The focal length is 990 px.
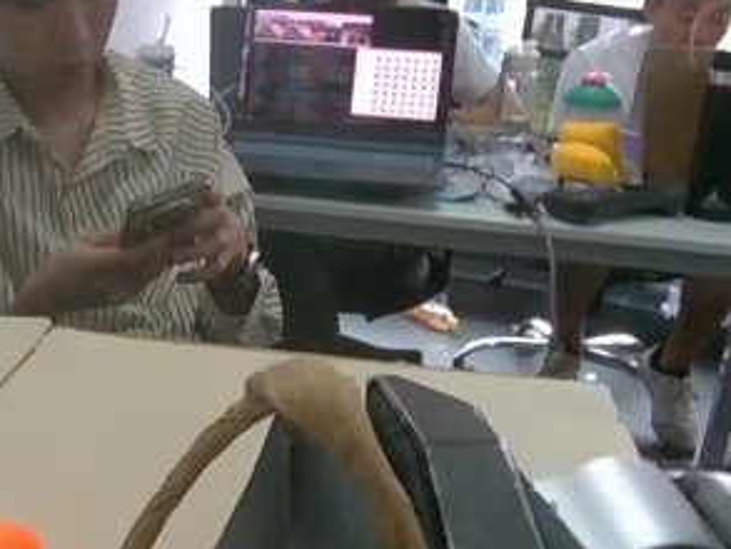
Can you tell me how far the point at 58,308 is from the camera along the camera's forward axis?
94.3cm

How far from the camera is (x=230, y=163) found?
1104mm

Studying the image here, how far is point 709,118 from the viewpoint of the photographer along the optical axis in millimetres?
1370

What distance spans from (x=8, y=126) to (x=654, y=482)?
0.783m

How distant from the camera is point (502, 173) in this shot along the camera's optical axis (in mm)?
1506

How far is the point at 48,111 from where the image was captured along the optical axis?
37.90 inches

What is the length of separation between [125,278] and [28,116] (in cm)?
19.5

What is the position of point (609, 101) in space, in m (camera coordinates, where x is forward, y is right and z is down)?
(1.489, 0.353, -0.251)

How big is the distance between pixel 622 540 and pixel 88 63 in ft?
2.619

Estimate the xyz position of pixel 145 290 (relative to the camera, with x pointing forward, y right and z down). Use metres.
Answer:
(0.986, -0.223, 0.016)

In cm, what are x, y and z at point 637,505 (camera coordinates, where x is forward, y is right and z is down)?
(31.8, 8.6, 7.4)

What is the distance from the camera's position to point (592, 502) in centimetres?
32.2

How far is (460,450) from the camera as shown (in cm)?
7.8

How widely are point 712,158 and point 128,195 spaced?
0.806 m

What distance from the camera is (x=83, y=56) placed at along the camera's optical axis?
3.075ft

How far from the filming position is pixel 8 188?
94.2 centimetres
